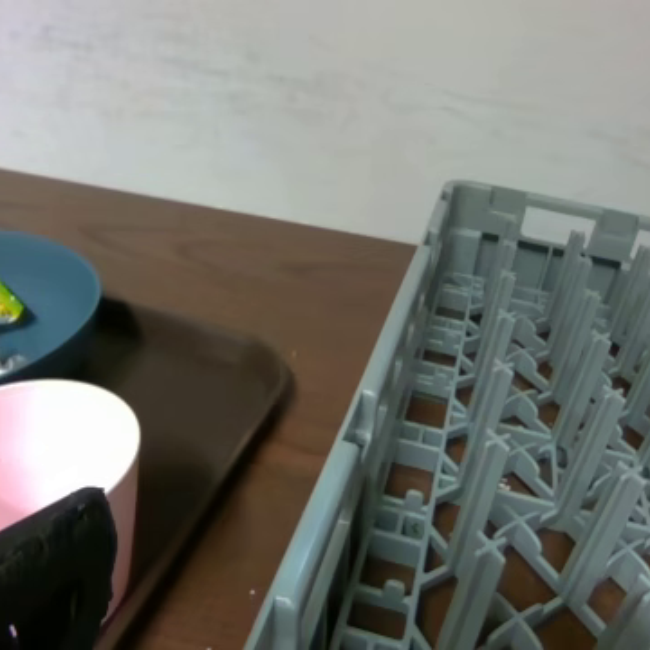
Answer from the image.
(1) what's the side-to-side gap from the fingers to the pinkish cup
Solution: left 141 millimetres
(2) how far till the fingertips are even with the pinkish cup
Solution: 115 millimetres
